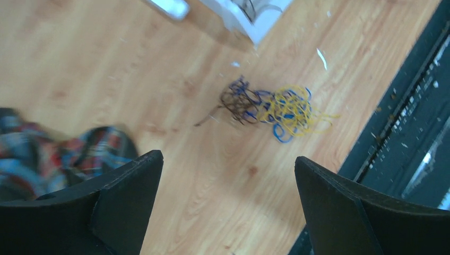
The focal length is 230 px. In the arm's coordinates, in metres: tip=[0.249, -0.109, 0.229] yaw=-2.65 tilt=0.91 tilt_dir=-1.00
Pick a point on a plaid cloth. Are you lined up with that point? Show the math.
Plaid cloth: at (45, 164)
Where the gripper would land if lowered straight down: (242, 145)
Offset right in the image: about -0.277 m
Offset up in the image: about -0.033 m
Image right, in the arm's axes = (cos(yaw), sin(yaw)) = (cos(-2.65), sin(-2.65)) = (-0.882, -0.472)
Image up, in the arm's axes = (-sin(yaw), cos(yaw)) = (0.472, -0.882)
Move = offset right * image right + offset up * image up = -0.277 * (-0.882, -0.472) + (-0.033) * (0.472, -0.882) = (0.229, 0.160) m
Target = tip + move = (0.249, -0.109) + (0.229, 0.160) = (0.478, 0.051) m
Distance to move = sqrt(0.229^2 + 0.160^2) = 0.279 m
Lined up (within 0.02 m)? 0.279 >= 0.02, so no
